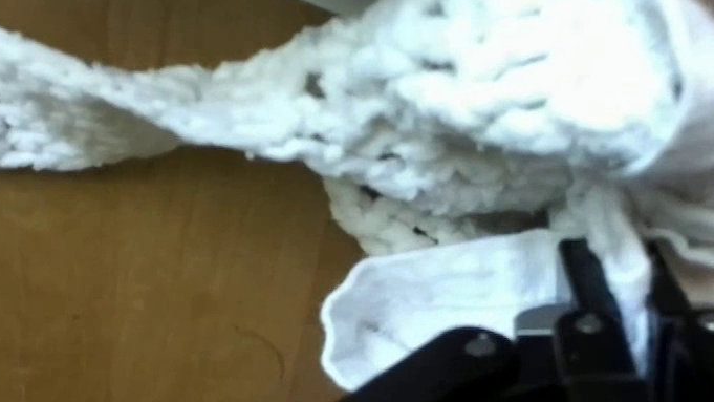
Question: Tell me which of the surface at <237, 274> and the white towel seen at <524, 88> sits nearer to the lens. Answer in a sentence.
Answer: Between the surface at <237, 274> and the white towel seen at <524, 88>, the one more in the foreground is the white towel seen at <524, 88>.

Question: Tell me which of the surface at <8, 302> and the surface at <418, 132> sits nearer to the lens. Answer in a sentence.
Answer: Between the surface at <8, 302> and the surface at <418, 132>, the one more in the foreground is the surface at <418, 132>.

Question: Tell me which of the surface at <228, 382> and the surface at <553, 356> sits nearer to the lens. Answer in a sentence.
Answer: Between the surface at <228, 382> and the surface at <553, 356>, the one more in the foreground is the surface at <553, 356>.

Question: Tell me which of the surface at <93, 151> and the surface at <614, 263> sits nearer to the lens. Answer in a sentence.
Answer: Between the surface at <93, 151> and the surface at <614, 263>, the one more in the foreground is the surface at <614, 263>.

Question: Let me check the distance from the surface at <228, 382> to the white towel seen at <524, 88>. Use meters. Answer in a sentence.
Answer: Going straight from the surface at <228, 382> to the white towel seen at <524, 88> covers 0.151 m.

